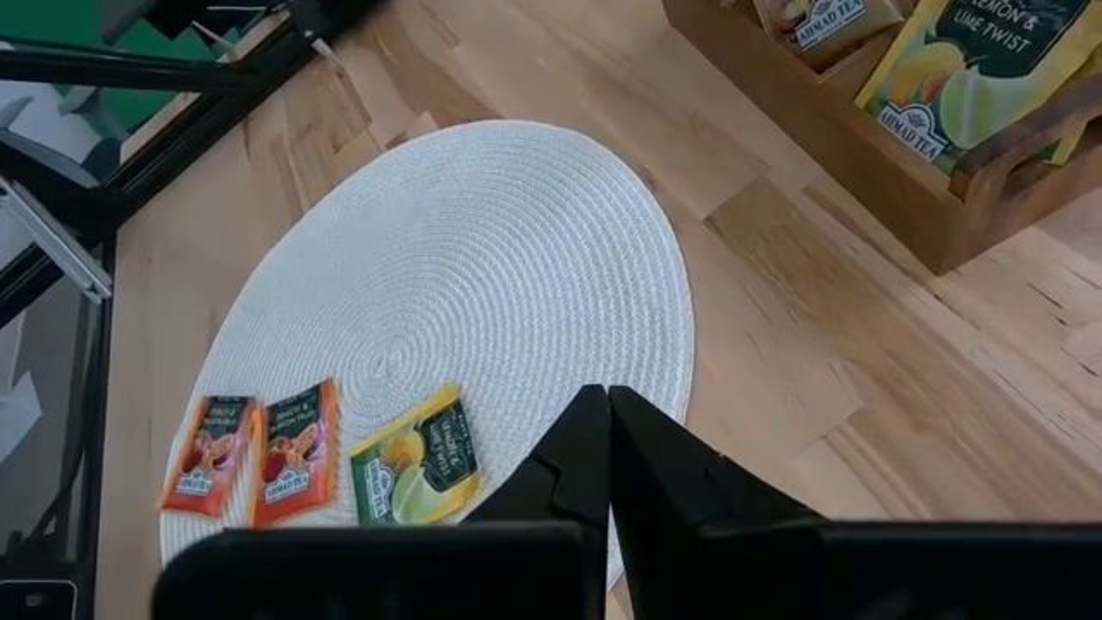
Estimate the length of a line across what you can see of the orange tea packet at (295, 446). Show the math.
Physical span ≈ 7.2 cm
Endpoints: (292, 514), (299, 395)
Apparent span = √((299 - 292)² + (514 - 395)²) = 119 px
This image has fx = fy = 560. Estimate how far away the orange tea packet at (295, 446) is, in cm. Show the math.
Distance = focal length × physical span / apparent span = 560 × 7.2 / 119 = 33.9 cm
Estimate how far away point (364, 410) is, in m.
0.321
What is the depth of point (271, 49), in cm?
57.6
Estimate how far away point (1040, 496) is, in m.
0.178
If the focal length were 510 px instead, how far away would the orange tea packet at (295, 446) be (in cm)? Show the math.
Distance = focal length × physical span / apparent span = 510 × 7.2 / 119 = 30.9 cm
